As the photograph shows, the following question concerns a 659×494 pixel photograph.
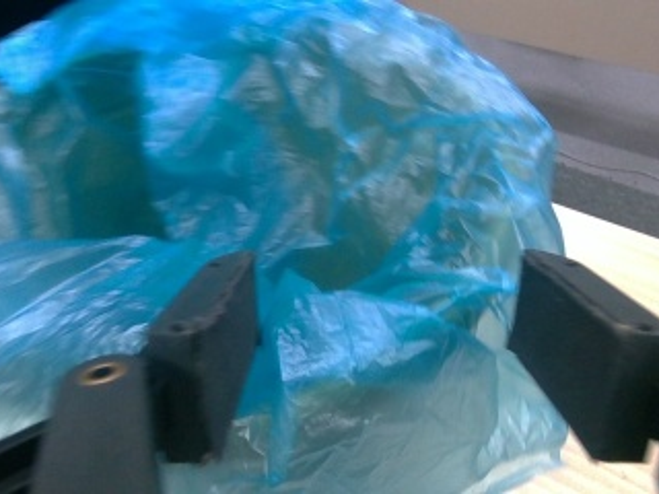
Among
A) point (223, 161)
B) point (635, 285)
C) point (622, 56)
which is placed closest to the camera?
point (223, 161)

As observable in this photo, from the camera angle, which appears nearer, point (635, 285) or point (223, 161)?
point (223, 161)

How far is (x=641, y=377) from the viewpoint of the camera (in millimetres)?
65

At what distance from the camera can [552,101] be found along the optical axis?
1739 mm

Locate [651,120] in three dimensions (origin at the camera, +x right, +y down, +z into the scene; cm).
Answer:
(121.9, -47.9, 163.8)

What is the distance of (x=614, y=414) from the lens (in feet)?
0.21

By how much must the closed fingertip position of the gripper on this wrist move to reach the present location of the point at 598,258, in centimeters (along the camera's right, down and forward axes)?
(22.2, 0.1, 26.8)

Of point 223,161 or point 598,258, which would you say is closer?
point 223,161

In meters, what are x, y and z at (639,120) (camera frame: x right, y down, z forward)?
(1.172, -0.479, 1.639)

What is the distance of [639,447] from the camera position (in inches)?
2.63

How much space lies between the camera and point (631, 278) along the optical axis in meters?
0.36

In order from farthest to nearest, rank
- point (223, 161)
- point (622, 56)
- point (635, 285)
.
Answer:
point (622, 56), point (635, 285), point (223, 161)

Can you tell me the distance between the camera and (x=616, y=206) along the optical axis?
4.320 feet

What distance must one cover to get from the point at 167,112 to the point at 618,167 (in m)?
1.61

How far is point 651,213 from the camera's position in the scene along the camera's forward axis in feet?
4.26

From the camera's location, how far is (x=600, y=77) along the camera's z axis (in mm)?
1863

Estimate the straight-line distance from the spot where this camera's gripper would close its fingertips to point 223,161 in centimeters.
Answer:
7.6

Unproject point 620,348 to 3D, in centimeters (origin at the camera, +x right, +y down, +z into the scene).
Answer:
(4.4, 1.5, 6.5)

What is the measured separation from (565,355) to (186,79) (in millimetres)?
238

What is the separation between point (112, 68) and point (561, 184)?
56.48 inches

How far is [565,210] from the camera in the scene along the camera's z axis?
42.2 centimetres

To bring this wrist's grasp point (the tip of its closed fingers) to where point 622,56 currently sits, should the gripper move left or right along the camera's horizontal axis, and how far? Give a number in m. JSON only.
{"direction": "right", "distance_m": 0.833}

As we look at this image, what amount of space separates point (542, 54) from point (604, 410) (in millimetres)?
2331

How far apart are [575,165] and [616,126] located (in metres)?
0.34
